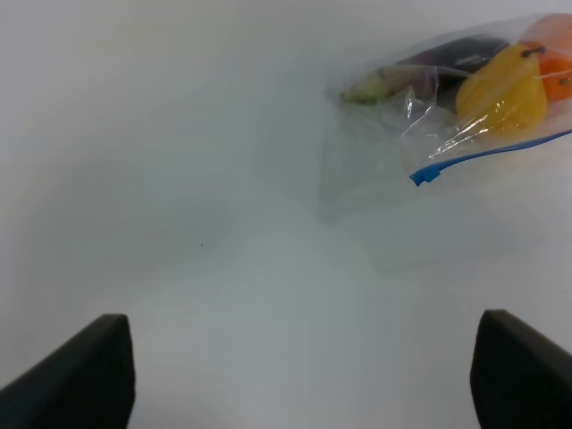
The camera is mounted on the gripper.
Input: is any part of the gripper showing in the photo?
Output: yes, at the bottom corners
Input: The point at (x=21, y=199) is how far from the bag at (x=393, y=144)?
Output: 28.7 cm
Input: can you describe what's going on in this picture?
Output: a clear plastic bag with a blue zip strip lies at the upper right of a plain pale surface, with a few colorful items in it, including a rounded yellow one, a dark one and something orange. the dark tips of a gripper poke in at the bottom corners, and the rest of the surface is mostly empty.
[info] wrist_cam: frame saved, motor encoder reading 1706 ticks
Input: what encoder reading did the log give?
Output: the log gave an encoder reading of 1706 ticks.
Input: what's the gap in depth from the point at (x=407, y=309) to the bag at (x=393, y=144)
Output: 9.4 cm
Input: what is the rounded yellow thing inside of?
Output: the rounded yellow thing is in a clear plastic bag.
